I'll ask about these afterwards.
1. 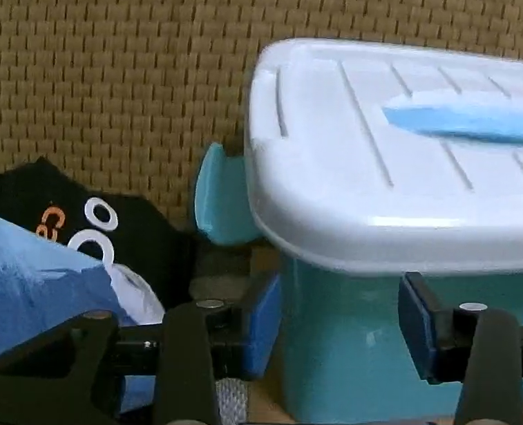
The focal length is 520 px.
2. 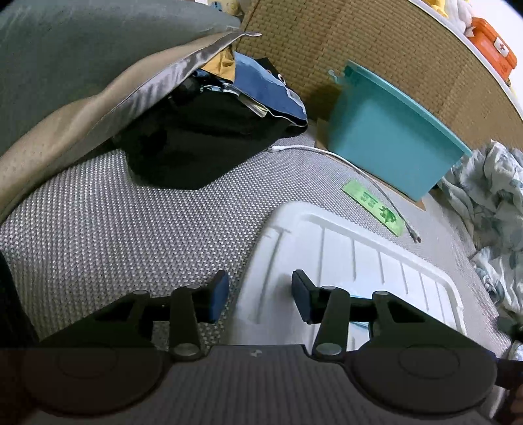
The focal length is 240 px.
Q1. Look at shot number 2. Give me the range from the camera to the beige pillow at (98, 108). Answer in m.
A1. 0.158 m

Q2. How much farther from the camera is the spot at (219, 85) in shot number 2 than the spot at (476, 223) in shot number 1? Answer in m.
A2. 0.111 m

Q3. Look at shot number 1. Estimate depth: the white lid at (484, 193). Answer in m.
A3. 0.180 m

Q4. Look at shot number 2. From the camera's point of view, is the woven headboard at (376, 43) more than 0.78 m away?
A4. no

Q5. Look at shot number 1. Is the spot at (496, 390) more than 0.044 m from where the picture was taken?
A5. yes

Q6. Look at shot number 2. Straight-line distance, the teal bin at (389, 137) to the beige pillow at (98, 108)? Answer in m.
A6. 0.386 m

